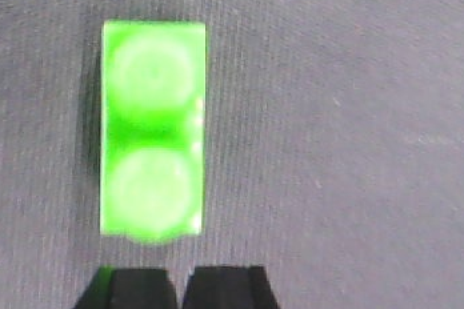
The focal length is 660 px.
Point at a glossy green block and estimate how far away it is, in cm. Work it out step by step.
Location: (152, 60)
Edges: (150, 243), (154, 22)
Span in the image = √((154 − 150)² + (243 − 22)²) = 221 px
Physical span ≈ 6.3 cm
Depth = focal length × physical span ÷ span in the image = 660 × 6.3 ÷ 221 = 18.8 cm
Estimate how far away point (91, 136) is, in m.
0.223
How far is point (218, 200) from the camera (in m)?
0.228
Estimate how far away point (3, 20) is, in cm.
21.5
